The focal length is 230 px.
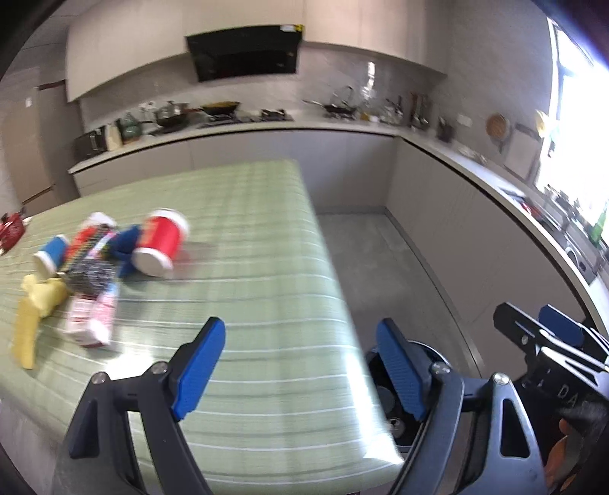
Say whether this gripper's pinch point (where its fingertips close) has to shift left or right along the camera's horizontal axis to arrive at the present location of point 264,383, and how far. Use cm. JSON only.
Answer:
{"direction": "left", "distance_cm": 3.1}

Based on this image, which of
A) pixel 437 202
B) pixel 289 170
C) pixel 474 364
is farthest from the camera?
pixel 437 202

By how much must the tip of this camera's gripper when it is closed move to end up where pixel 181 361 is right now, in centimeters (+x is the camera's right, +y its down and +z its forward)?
(-4.3, 0.3, -5.7)

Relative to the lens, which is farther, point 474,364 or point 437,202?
point 437,202

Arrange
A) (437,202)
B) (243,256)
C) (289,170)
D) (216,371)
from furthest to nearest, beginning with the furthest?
(437,202) > (289,170) > (243,256) > (216,371)

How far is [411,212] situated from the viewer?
1597mm

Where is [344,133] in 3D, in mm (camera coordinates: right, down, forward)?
(346, -933, 1516)

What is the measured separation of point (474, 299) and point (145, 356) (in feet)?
4.623

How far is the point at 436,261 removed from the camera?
135.6 cm

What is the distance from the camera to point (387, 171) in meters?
1.756

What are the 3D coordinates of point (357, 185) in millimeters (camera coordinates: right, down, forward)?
(504, -625, 1837)

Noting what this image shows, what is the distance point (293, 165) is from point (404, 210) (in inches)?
53.89

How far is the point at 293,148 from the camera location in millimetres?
1568

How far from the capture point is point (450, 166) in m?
1.094

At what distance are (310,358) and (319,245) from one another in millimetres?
185

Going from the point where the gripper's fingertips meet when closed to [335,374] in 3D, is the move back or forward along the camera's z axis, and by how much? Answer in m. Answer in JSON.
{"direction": "forward", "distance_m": 0.073}

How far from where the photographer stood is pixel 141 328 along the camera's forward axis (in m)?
0.228

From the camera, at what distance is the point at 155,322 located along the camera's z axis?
0.237m

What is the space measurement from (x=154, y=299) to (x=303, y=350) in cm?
20.1

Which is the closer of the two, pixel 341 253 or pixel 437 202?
pixel 437 202

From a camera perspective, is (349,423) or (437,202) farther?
(437,202)

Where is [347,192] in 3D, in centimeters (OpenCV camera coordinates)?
(42.0, -57.1, 187.3)

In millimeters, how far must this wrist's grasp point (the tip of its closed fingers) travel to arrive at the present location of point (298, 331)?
118

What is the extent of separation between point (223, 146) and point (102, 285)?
1.548 metres

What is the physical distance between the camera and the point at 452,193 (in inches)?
43.57

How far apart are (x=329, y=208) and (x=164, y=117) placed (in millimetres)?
1622

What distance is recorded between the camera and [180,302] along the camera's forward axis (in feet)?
0.858
